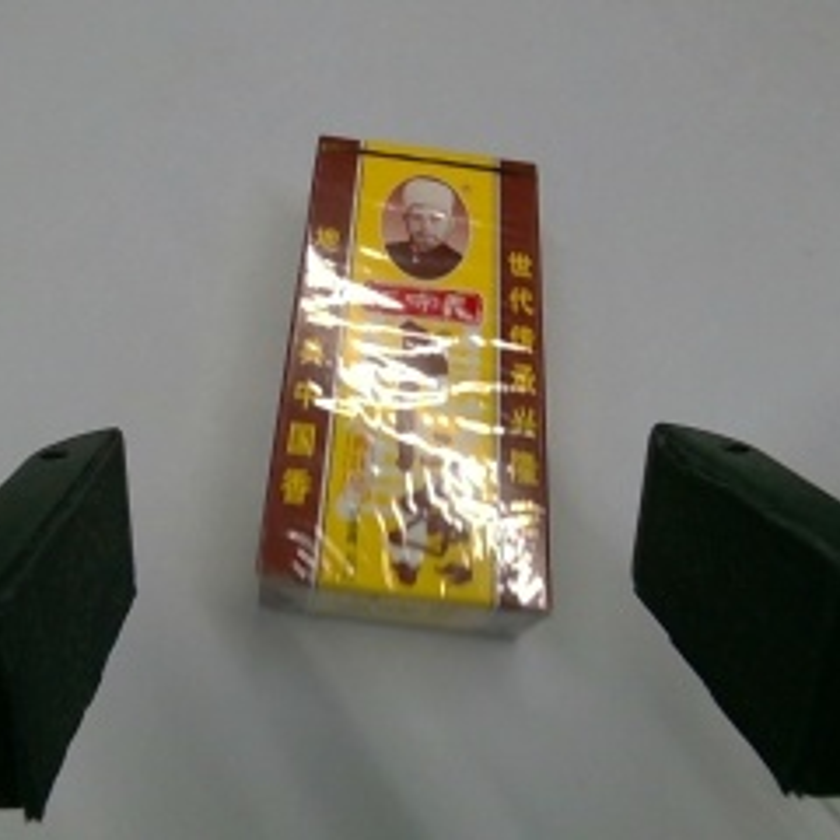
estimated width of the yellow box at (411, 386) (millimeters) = 58
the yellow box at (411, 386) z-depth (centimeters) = 16.7
